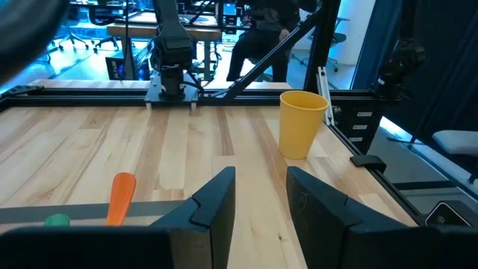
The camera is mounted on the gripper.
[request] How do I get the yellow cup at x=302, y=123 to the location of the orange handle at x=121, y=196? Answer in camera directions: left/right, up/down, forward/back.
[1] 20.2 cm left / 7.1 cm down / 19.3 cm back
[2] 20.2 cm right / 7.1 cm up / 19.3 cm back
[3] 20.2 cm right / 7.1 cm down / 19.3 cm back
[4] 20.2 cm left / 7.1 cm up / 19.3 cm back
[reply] 1
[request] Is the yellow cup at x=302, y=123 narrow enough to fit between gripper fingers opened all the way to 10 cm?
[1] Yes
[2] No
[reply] 1
